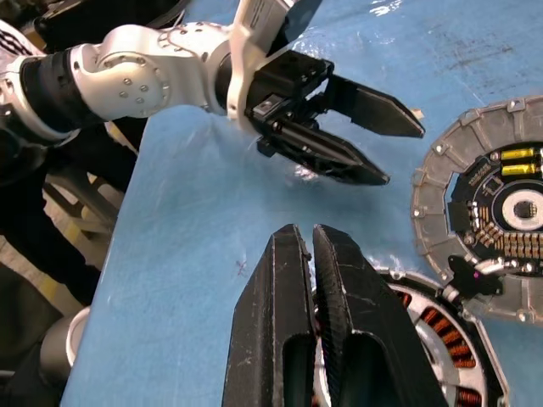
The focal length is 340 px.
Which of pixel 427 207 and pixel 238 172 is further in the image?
pixel 238 172

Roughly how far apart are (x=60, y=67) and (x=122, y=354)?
205 millimetres

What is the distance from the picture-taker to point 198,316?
22.1 centimetres

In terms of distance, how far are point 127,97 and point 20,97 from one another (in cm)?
7.7

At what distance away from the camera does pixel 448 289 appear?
0.503ft

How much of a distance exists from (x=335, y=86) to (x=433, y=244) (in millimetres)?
131

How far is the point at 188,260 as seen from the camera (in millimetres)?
255

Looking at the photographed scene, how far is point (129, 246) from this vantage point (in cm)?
28.7

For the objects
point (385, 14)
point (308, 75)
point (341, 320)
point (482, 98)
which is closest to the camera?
point (341, 320)

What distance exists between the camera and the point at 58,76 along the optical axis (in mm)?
238

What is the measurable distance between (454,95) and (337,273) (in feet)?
0.952

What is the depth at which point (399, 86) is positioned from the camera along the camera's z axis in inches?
12.76

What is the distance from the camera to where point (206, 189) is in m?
0.305

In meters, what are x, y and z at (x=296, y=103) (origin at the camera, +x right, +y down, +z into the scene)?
(0.019, -0.066, 0.214)

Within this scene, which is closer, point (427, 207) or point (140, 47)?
point (427, 207)

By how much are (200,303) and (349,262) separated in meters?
0.173

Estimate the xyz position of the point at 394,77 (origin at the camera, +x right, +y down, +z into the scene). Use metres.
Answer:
(0.130, -0.130, 0.338)

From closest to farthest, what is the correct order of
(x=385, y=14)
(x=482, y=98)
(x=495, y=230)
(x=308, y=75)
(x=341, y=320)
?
(x=341, y=320) < (x=495, y=230) < (x=308, y=75) < (x=482, y=98) < (x=385, y=14)

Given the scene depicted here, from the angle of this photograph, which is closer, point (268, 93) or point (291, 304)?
point (291, 304)

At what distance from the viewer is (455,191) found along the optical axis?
156 mm

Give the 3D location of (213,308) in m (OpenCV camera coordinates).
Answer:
(-0.035, 0.068, 0.222)

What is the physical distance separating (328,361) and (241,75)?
177 millimetres

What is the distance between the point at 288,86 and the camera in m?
0.203
